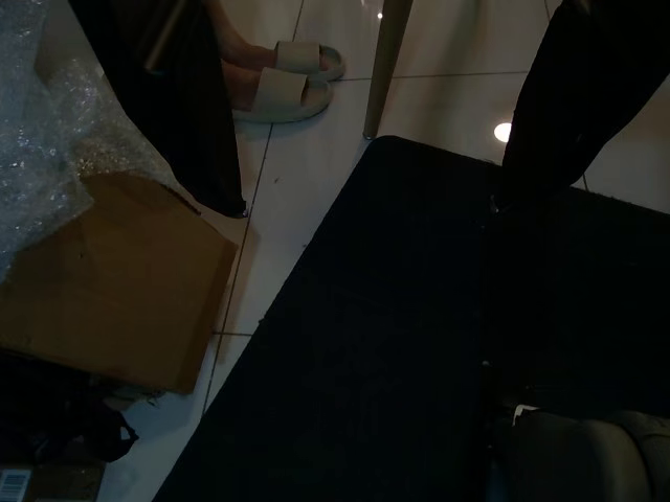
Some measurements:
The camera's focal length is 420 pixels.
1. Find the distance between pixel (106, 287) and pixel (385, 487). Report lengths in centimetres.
41.9 centimetres
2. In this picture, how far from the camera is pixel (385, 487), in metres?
0.530 metres
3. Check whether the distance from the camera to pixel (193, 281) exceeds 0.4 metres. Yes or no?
yes
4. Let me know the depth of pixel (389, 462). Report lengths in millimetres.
543 millimetres
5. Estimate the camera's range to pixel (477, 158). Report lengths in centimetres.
80.0 centimetres
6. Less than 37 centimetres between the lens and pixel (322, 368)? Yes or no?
no
